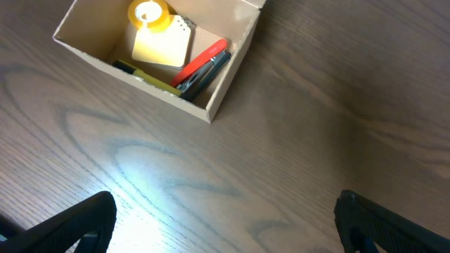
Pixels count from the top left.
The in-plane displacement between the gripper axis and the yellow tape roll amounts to 4.3in to the left and 3.2in up.
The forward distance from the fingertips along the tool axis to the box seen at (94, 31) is 9.7in.
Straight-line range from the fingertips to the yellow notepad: 11.7in.
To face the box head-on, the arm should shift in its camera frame up.
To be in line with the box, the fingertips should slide 6.7in to the left.
